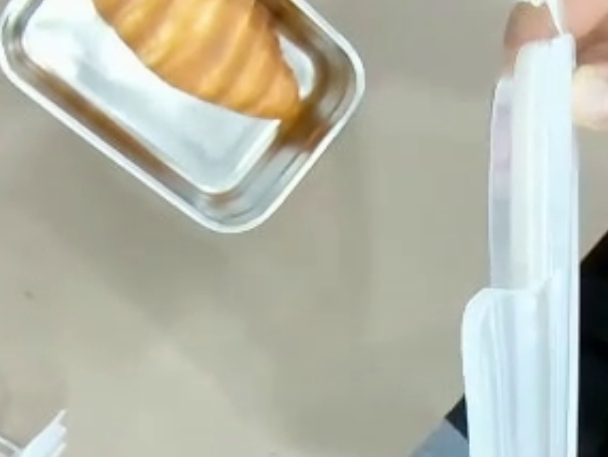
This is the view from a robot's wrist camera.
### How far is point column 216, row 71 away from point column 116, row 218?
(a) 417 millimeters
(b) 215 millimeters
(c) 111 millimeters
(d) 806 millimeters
c

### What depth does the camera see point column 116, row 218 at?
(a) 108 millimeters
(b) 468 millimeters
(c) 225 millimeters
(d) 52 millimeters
b

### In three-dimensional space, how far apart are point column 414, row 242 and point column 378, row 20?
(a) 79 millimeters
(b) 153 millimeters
b

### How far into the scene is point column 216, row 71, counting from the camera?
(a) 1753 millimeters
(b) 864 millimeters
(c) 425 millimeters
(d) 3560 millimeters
c

